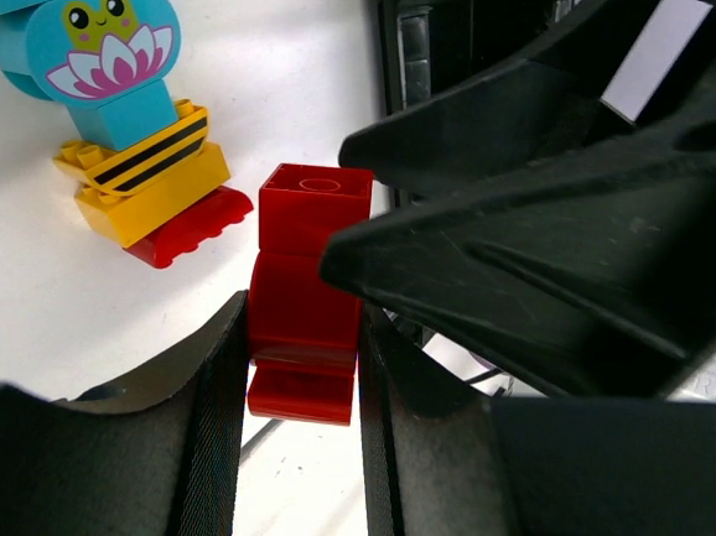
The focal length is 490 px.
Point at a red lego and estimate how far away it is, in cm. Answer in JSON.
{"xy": [302, 319], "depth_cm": 13.2}
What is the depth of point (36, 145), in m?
0.197
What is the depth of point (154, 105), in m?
0.199
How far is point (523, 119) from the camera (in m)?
0.158
